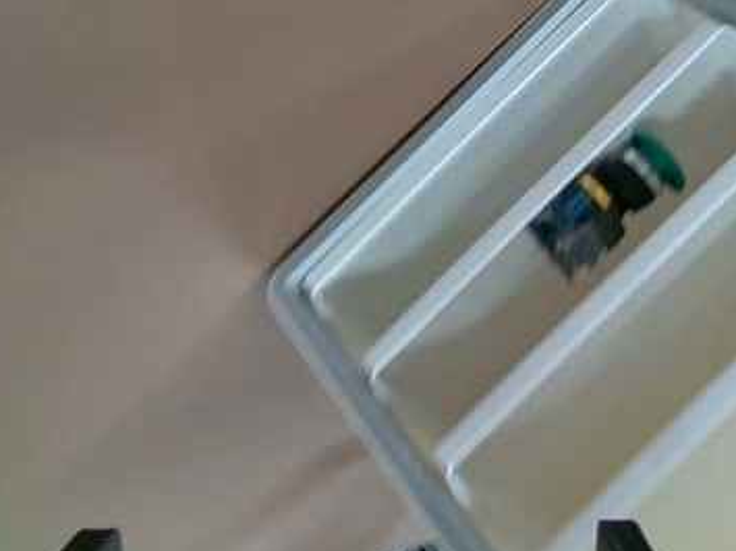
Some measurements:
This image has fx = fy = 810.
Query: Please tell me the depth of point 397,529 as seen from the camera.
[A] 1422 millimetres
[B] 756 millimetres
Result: B
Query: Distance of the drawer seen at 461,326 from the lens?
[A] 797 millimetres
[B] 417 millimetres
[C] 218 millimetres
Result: B
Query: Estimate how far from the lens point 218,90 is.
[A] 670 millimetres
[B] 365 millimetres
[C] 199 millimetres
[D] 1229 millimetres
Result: B
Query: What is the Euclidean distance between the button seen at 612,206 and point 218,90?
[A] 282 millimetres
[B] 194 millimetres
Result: B
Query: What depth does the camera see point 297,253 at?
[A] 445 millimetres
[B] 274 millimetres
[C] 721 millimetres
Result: A
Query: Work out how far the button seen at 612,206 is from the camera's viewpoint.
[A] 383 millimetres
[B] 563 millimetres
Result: A
